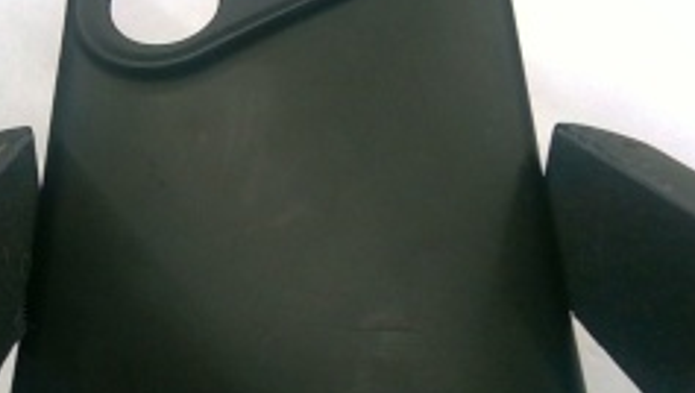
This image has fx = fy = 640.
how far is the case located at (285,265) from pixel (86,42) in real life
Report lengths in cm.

4.5 centimetres

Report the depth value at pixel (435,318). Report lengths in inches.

3.2 inches

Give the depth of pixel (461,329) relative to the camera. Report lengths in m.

0.082 metres

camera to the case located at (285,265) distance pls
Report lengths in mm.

83 millimetres

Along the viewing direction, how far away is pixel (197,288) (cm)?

8.0 centimetres

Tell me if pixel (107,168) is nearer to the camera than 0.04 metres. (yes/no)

no

